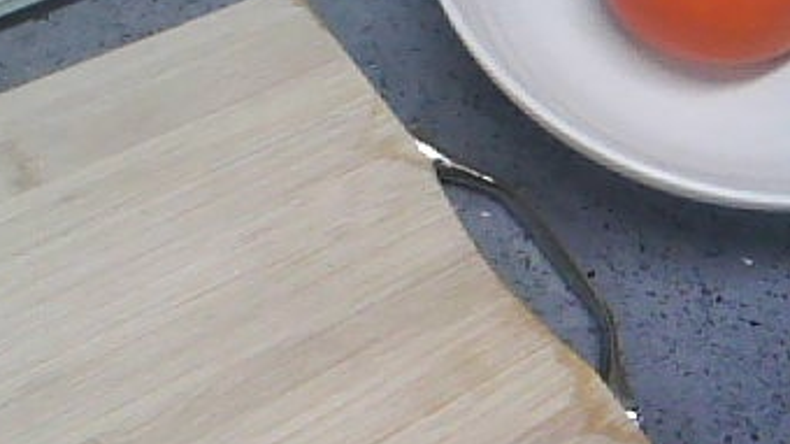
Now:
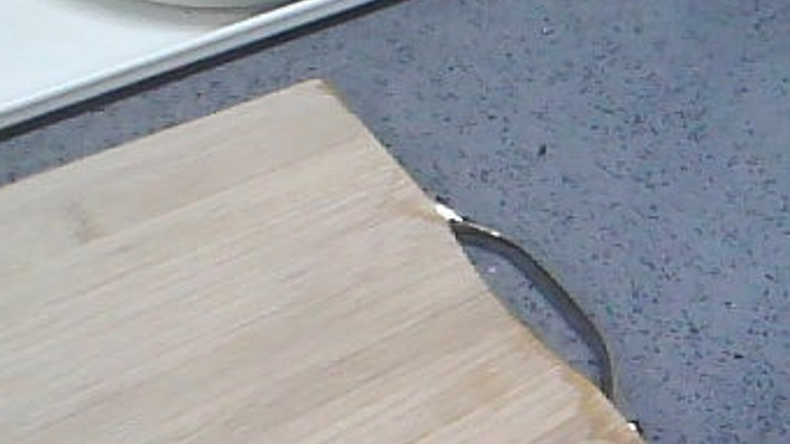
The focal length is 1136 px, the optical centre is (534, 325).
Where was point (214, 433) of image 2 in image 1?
[167, 426]
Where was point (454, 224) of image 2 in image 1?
[440, 167]
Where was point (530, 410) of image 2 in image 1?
[520, 399]
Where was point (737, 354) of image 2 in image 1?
[753, 320]
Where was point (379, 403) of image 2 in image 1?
[352, 390]
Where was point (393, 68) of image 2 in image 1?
out of view
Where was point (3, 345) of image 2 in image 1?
out of view
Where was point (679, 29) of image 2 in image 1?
out of view
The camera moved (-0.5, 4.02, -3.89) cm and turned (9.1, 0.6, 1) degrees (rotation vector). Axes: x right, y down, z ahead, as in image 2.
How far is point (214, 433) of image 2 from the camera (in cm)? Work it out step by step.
In image 1: (167, 426)
Lens distortion: small
Without the rotation = (167, 426) rotated by (-9.1, -0.6, -1) degrees = (147, 620)
Disparity in y = 620 − 433 = 187 px
Pixels from centre = 620 − 325 = 295 px
Depth = (focal length × move down − pixels from centre × move ahead) ÷ disparity = (1136 × 4.02 − 295 × (-3.89)) ÷ 187 = (4566.72 − (-1147.55)) ÷ 187 = 5714.27 ÷ 187 = 30.6 cm
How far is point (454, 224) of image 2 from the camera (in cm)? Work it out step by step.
In image 1: (440, 167)
Lens distortion: small
Without the rotation = (440, 167) rotated by (-9.1, -0.6, -1) degrees = (428, 350)
Disparity in y = 350 − 224 = 126 px
Pixels from centre = 350 − 325 = 25 px
Depth = (focal length × move down − pixels from centre × move ahead) ÷ disparity = (1136 × 4.02 − 25 × (-3.89)) ÷ 126 = (4566.72 − (-97.25)) ÷ 126 = 4663.97 ÷ 126 = 37.0 cm
